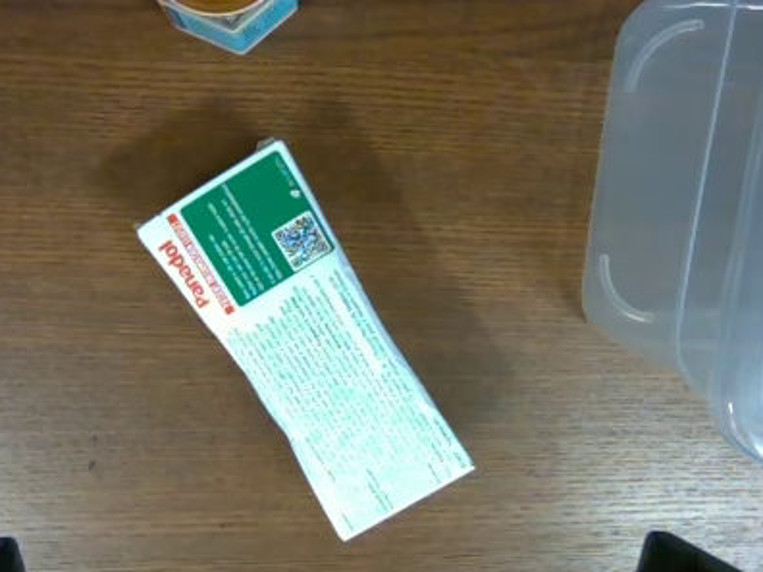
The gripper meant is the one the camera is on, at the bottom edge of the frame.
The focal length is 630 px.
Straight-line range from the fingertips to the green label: 12 cm.
